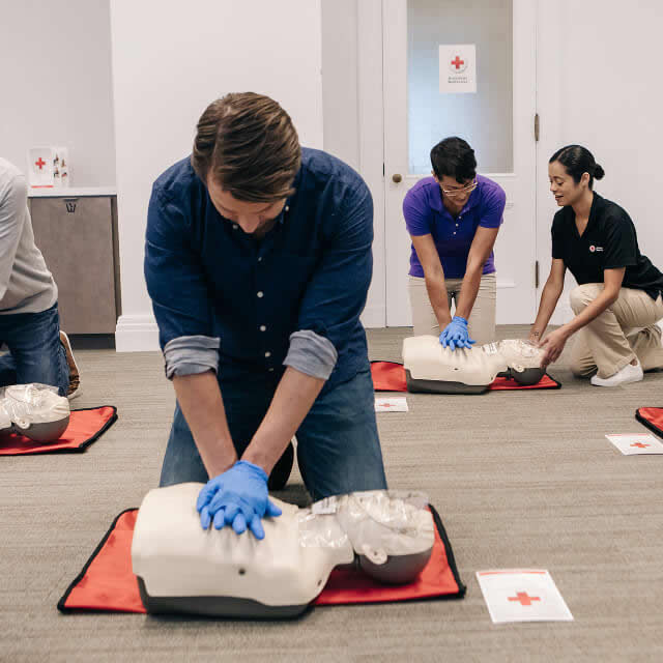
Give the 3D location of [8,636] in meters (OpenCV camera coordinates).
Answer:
(-0.48, 0.46, 1.20)

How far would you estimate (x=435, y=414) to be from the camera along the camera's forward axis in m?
2.48

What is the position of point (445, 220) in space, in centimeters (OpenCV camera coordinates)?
(41, -40, 289)

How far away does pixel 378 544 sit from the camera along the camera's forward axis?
1.28 meters

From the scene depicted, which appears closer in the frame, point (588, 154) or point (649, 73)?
point (588, 154)

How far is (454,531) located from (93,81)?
352 centimetres

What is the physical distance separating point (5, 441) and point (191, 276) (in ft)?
3.91

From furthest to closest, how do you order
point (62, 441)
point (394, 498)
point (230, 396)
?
1. point (62, 441)
2. point (230, 396)
3. point (394, 498)

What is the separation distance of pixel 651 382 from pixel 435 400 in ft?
2.63

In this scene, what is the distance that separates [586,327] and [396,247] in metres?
1.57

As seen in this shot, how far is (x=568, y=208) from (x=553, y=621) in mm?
1950

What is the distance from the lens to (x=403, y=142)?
14.0 ft

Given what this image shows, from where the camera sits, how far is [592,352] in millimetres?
2887

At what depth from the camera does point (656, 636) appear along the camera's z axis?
3.82 ft

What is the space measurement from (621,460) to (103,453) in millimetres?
1329

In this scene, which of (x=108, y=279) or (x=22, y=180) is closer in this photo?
(x=22, y=180)

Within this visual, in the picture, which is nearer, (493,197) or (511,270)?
(493,197)

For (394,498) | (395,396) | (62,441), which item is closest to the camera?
(394,498)

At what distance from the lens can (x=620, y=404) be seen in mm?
2541

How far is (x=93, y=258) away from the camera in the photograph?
3764 millimetres

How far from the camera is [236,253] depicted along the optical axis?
1.35 metres

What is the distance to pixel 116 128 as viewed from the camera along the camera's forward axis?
147 inches

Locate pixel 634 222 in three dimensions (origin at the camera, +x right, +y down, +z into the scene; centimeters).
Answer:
(160, -58, 425)
